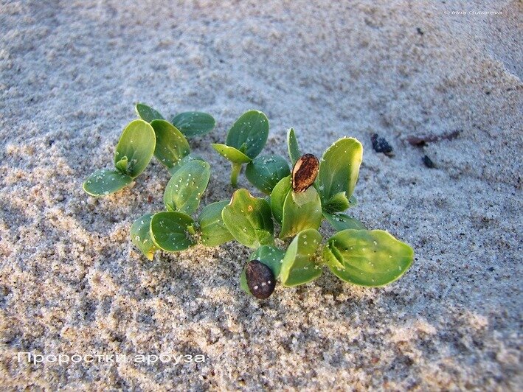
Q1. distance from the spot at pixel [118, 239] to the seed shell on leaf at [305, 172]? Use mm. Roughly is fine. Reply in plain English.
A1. Measured point to point, the spot at pixel [118, 239] and the seed shell on leaf at [305, 172] are 68 mm apart.

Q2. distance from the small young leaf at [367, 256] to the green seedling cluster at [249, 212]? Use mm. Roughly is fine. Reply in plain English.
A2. Measured point to point, the small young leaf at [367, 256] and the green seedling cluster at [249, 212] are 39 mm apart.

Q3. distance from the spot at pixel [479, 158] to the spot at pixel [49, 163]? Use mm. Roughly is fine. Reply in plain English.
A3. Measured point to point, the spot at pixel [479, 158] and the spot at pixel [49, 163] are 157 mm apart.

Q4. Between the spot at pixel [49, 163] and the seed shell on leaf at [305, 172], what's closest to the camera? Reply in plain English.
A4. In the comparison between the spot at pixel [49, 163] and the seed shell on leaf at [305, 172], the closer to the camera is the seed shell on leaf at [305, 172].

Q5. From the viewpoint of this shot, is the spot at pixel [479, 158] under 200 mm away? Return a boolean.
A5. false

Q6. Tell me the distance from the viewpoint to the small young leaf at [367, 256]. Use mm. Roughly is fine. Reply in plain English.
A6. The picture puts the small young leaf at [367, 256] at a depth of 217 mm.

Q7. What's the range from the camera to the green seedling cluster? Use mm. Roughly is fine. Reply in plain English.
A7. Along the camera's viewing axis, the green seedling cluster is 231 mm out.

